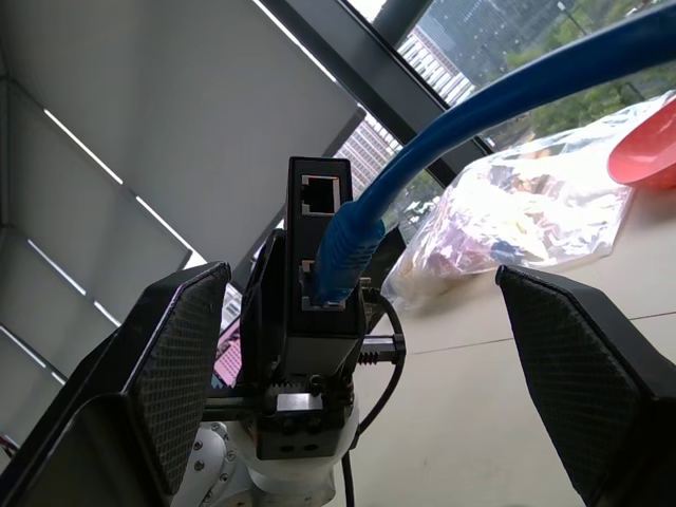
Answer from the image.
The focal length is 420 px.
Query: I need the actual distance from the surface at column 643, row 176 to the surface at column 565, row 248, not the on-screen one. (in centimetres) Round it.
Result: 9
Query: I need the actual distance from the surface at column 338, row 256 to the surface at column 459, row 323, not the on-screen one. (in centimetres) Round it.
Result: 44
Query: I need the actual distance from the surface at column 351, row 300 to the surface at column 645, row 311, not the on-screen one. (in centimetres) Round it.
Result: 28
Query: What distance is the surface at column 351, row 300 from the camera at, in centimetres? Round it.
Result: 12
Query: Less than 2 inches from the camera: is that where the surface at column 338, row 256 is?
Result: No.
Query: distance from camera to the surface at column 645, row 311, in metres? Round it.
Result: 0.29
